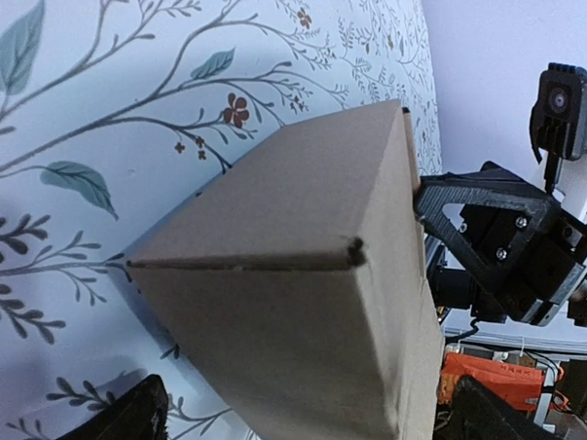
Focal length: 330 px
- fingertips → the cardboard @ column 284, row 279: 5.5 cm.
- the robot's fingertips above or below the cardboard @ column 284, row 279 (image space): Below.
